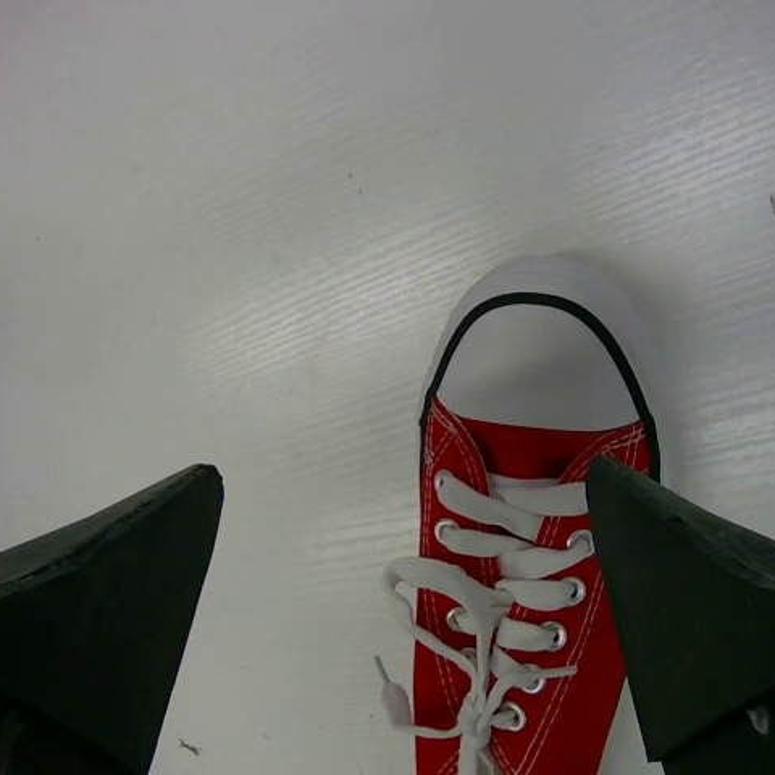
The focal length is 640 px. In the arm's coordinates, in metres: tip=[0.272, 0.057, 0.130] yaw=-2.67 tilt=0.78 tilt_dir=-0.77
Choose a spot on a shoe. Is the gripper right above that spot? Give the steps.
Shoe: pixel (535, 394)
Going straight down, the gripper lands at: (468, 424)
Gap right in the image ≈ 0.022 m
Gap up in the image ≈ 0.010 m
Image right, in the arm's axes = (cos(yaw), sin(yaw)) = (cos(-2.67), sin(-2.67)) = (-0.891, -0.454)
Image up, in the arm's axes = (-sin(yaw), cos(yaw)) = (0.454, -0.891)
Move = gap right × image right + gap up × image up = 0.022 × (-0.891, -0.454) + 0.010 × (0.454, -0.891) = (-0.015, -0.019) m
Goal = tip + move = (0.272, 0.057) + (-0.015, -0.019) = (0.257, 0.038) m
Distance to move = √((-0.015)² + (-0.019)²) = 0.024 m
Lined up (within 0.02 m)? 0.024 ≥ 0.02, so no
